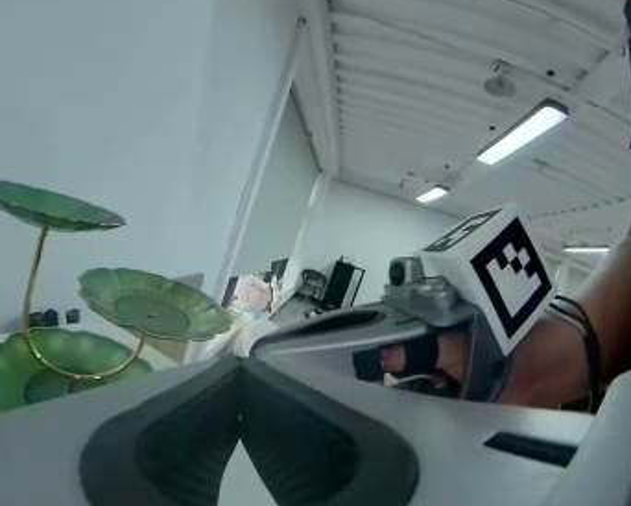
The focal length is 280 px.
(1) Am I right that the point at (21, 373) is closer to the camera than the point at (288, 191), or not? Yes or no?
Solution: yes
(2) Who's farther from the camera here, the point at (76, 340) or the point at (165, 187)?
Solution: the point at (165, 187)
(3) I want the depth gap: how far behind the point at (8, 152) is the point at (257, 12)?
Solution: 700 mm
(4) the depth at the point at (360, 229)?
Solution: 5376 mm
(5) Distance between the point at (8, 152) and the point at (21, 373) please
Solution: 415 mm
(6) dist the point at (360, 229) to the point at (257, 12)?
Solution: 4555 mm
